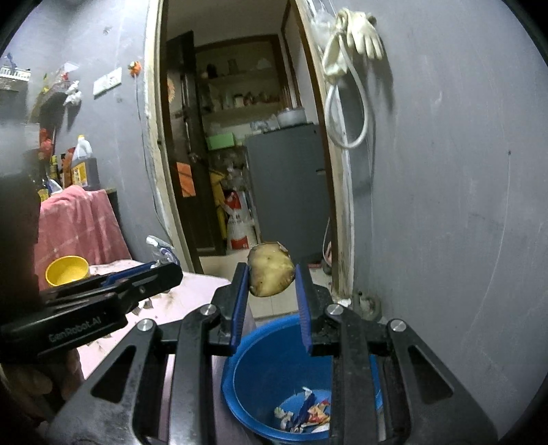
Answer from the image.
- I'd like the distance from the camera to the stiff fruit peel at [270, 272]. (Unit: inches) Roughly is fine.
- 5 inches
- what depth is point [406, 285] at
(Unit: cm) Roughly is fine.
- 61 centimetres
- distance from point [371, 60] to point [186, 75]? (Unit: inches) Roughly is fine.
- 57 inches
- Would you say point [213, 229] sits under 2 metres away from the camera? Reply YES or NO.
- YES
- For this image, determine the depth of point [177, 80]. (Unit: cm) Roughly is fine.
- 132 centimetres
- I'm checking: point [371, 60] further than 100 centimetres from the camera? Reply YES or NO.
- NO
